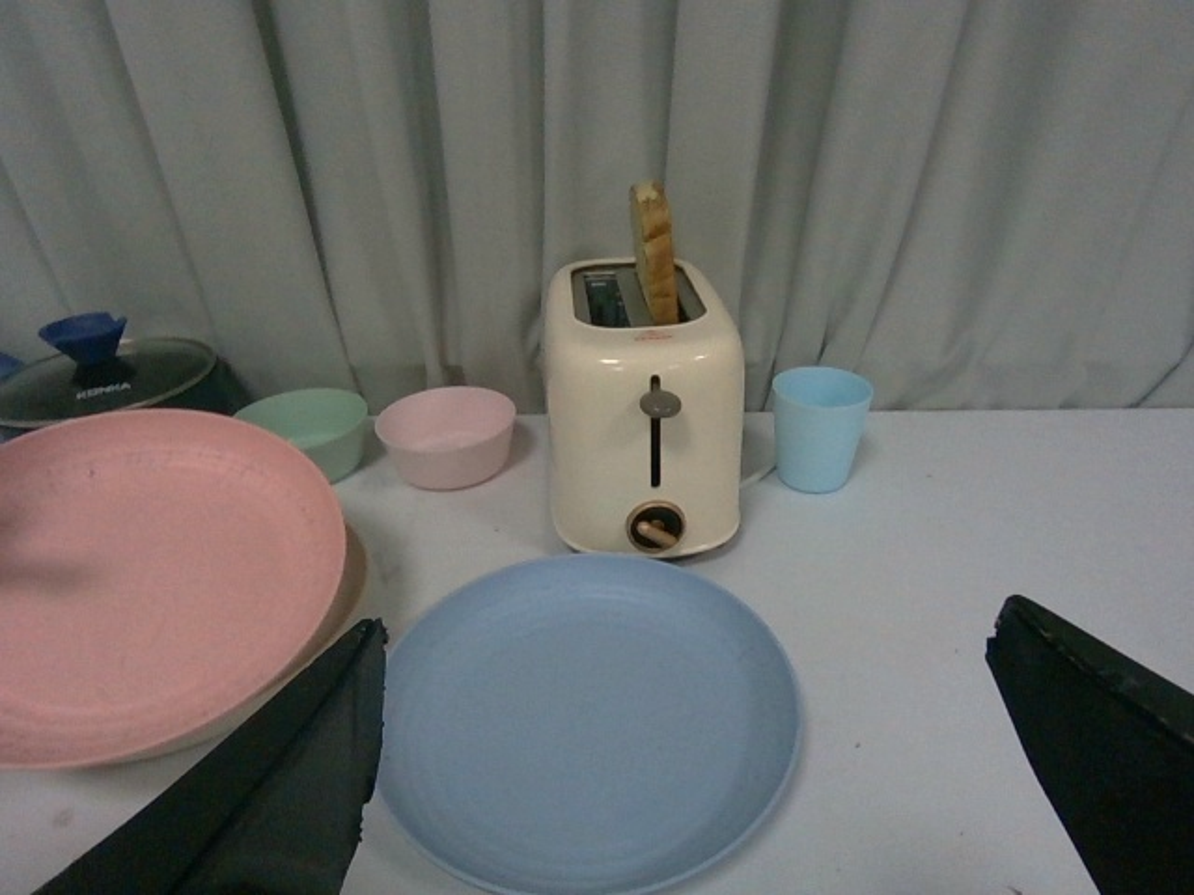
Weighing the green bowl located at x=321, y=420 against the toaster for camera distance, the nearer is the toaster.
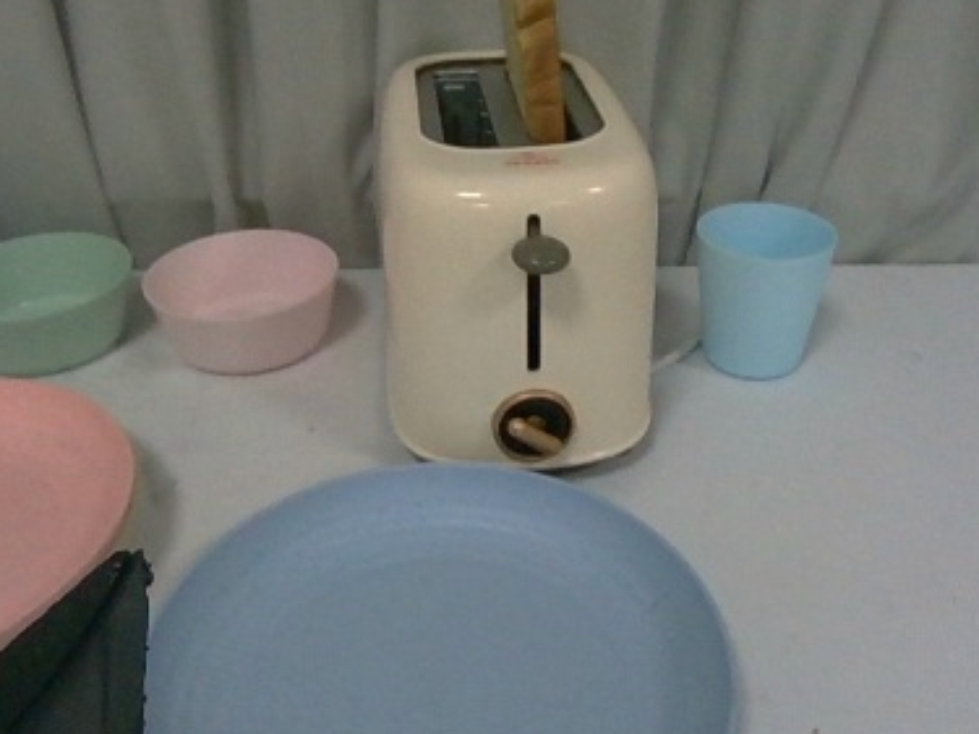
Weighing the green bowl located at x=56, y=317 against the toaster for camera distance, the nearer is the toaster.
